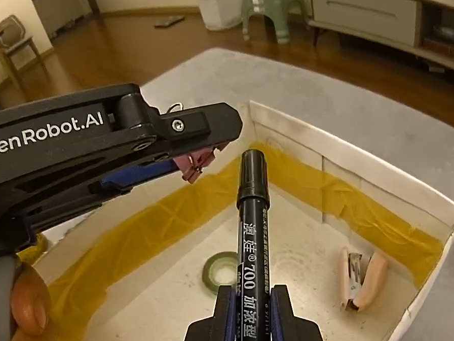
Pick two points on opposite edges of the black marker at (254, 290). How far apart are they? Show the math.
Physical size ≈ 1.2 cm
Edges: (238, 291), (269, 290)
Apparent size = √((269 − 238)² + (291 − 290)²) = 31 px
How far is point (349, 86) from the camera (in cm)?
50.2
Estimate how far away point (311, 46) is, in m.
1.654
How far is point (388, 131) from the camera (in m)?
0.413
